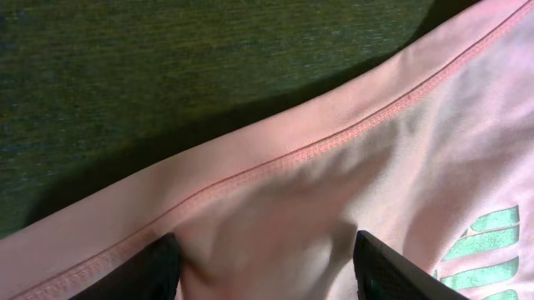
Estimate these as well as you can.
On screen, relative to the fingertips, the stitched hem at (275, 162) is higher.
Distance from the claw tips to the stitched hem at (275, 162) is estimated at 3 cm.
